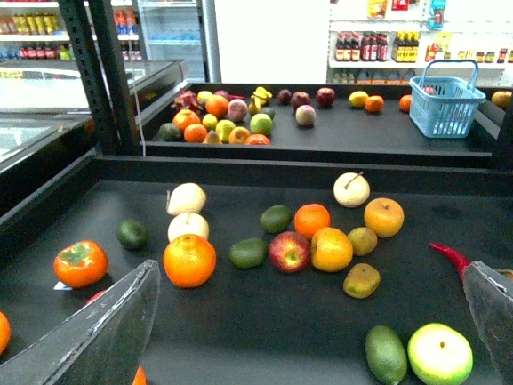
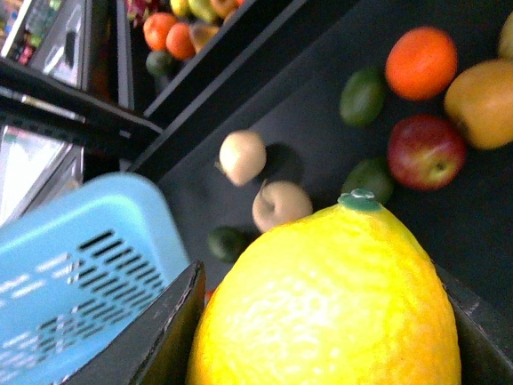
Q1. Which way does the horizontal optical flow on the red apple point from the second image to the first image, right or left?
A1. Left

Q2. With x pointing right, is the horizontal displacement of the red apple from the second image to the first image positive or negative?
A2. Negative

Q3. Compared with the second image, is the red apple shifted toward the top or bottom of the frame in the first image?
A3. Bottom

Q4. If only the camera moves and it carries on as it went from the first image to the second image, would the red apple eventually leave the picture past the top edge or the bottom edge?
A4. The top edge

